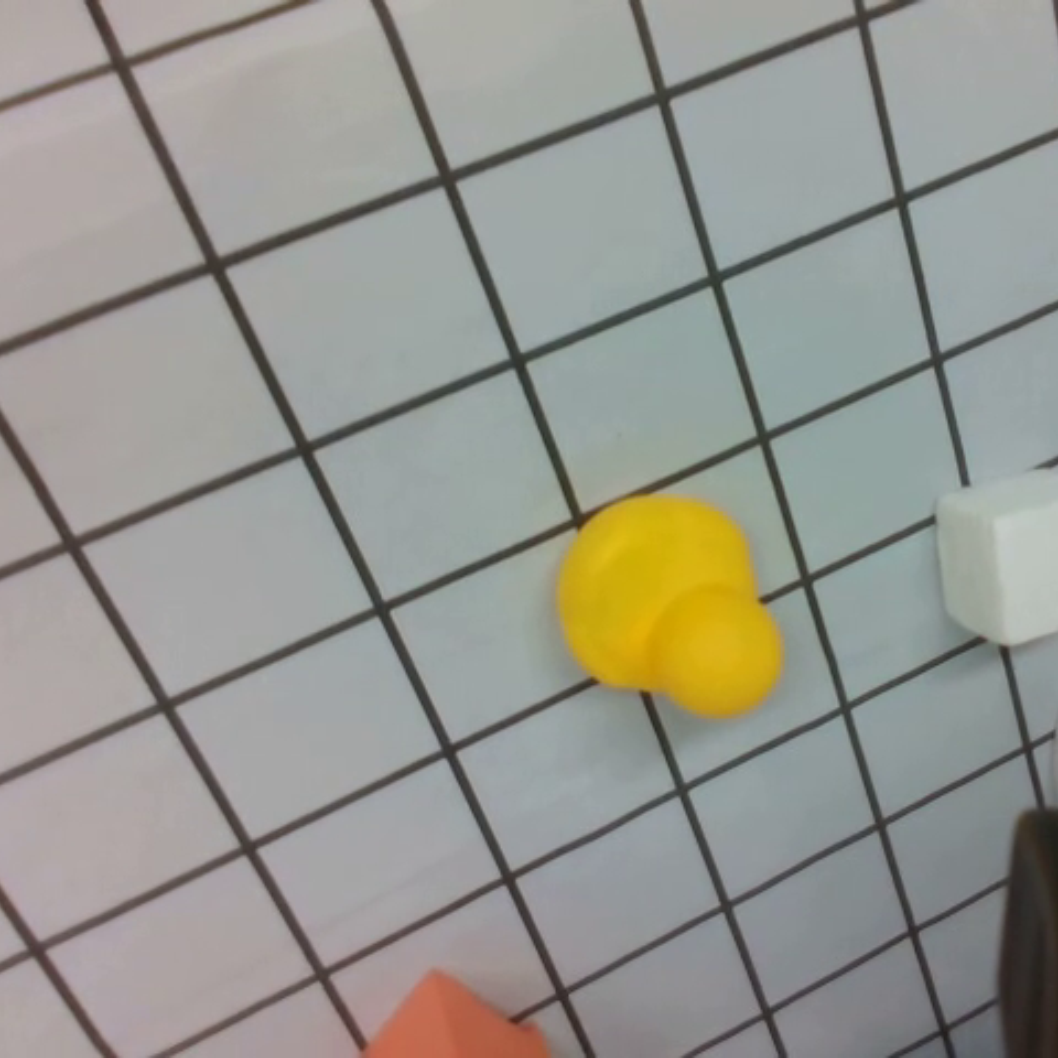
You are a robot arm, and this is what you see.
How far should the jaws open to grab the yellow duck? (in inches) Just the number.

2.5

